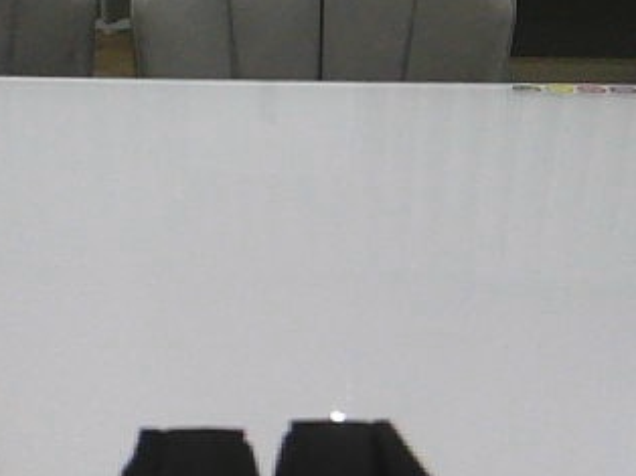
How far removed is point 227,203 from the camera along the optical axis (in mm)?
657

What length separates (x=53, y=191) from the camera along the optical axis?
666 mm

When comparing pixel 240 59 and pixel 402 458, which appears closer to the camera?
pixel 402 458

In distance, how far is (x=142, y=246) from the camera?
596mm

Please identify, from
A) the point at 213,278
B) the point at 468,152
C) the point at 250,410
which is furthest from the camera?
the point at 468,152

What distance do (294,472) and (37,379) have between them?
37.8cm

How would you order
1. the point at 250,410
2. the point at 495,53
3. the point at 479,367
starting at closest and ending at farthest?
the point at 250,410 → the point at 479,367 → the point at 495,53

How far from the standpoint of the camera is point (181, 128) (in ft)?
2.585

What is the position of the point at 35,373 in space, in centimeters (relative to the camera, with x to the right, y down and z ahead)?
(-13.4, 6.5, 46.7)

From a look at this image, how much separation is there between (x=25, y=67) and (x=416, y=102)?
654 mm

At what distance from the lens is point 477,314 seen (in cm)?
53.4

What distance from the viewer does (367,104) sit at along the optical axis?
85.6 centimetres

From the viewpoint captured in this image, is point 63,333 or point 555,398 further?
point 63,333

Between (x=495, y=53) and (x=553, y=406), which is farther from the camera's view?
(x=495, y=53)

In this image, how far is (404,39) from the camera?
1281 millimetres

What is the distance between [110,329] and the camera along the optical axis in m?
0.507

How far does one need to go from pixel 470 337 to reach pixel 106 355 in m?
0.183

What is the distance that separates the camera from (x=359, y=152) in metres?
0.750

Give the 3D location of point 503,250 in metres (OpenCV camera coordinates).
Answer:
(0.110, 0.007, 0.606)

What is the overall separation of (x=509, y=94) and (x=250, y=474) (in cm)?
81.0

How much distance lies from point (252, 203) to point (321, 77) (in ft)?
2.303

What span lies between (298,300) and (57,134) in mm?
323

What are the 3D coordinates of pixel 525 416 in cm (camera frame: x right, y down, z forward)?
(9.1, 7.9, 45.2)
